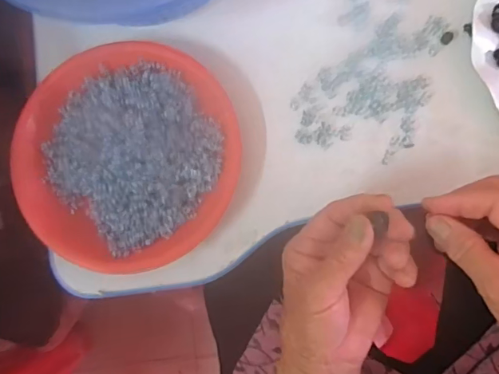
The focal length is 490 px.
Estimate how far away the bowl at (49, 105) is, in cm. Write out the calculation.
Edge pixels: (125, 41), (125, 276)
Real span ≈ 20.1 cm
Span in the image = 276 - 41 = 235 px
Depth = focal length × real span / span in the image = 490 × 20.1 / 235 = 41.9 cm
